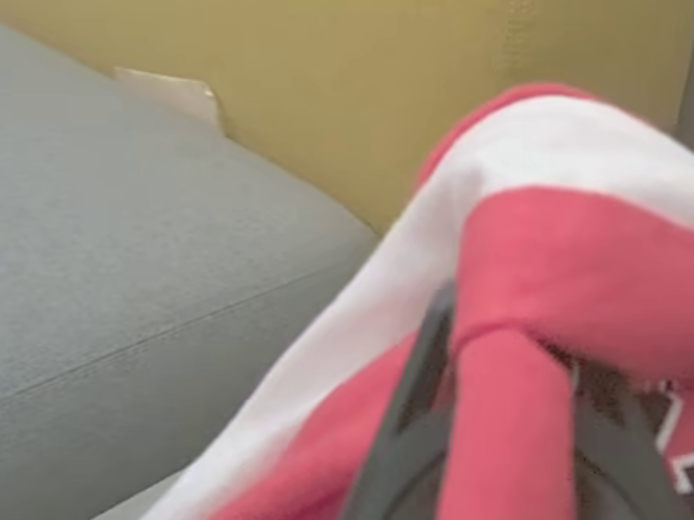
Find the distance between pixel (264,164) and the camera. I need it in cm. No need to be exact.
82 cm
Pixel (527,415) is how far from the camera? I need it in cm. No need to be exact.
7 cm
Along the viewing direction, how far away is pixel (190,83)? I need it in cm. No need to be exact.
98 cm
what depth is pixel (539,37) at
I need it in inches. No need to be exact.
25 in
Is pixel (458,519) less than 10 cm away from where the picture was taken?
yes
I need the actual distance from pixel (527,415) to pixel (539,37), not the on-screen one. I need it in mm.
606 mm
